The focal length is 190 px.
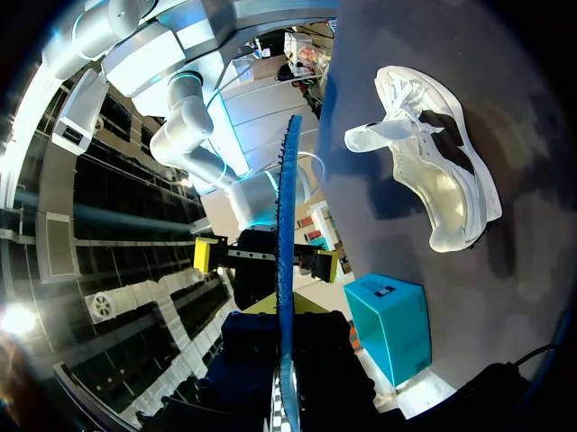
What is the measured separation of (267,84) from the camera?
2.40 metres

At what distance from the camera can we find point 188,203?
262.85 inches

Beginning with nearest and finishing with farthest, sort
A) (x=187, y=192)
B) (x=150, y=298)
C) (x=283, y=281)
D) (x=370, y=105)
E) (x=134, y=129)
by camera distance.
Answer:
(x=283, y=281), (x=370, y=105), (x=150, y=298), (x=134, y=129), (x=187, y=192)

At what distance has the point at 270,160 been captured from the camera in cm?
223.8

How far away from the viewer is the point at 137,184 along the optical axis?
4490 mm

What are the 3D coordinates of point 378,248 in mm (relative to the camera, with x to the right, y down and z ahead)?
(315, 97, 600)

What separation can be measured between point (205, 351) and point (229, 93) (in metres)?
6.91

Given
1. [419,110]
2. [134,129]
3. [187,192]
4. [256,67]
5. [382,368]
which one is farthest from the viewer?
[187,192]

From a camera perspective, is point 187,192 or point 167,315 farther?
point 187,192

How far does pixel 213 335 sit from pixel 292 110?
6.93 meters

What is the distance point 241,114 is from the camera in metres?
2.33

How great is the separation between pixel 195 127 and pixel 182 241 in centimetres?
656.9

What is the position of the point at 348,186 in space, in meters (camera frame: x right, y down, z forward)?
(0.232, -0.128, 0.685)

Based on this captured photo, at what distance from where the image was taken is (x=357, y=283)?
2.209 feet

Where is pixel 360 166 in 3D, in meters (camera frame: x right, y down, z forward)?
(0.223, -0.164, 0.534)

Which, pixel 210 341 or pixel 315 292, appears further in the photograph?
pixel 210 341

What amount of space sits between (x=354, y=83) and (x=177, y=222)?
262.27 inches

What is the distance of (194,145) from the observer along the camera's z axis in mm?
439

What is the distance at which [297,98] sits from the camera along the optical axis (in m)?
2.38

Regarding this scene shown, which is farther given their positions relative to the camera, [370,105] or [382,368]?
[382,368]

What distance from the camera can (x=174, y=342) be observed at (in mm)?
3836

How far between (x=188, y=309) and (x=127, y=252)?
263.7 cm

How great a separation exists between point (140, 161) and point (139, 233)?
247.4cm
